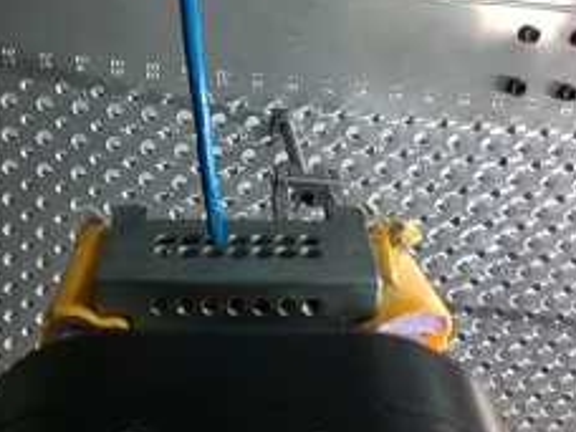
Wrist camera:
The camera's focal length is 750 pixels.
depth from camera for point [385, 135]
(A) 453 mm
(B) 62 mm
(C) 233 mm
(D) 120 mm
(A)
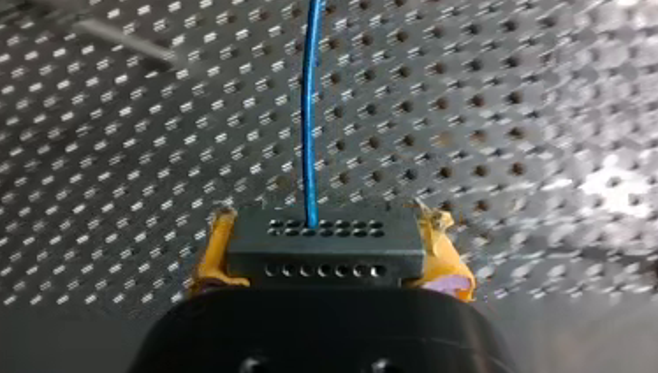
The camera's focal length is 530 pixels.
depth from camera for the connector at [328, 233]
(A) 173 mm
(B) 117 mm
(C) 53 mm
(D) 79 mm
(B)
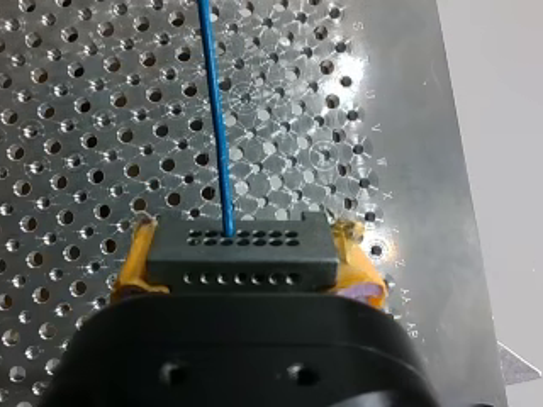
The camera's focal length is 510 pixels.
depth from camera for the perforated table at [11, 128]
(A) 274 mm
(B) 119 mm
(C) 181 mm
(A)
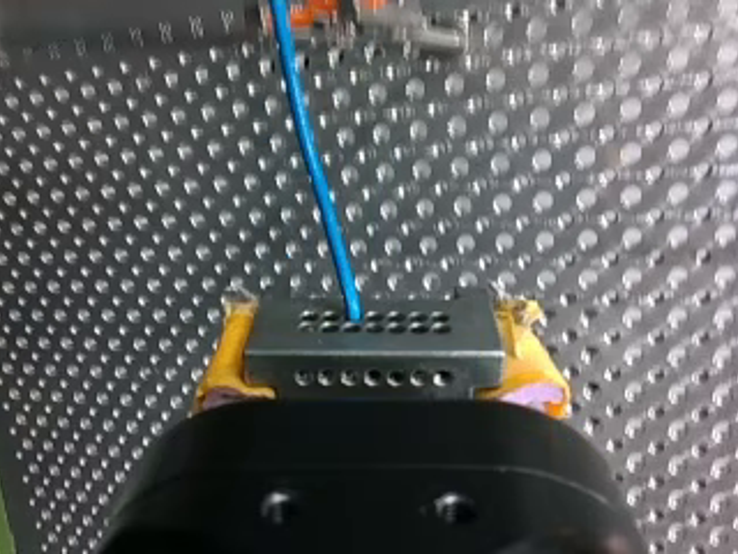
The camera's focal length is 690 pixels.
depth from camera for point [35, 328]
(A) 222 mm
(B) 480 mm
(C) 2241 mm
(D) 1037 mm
(B)
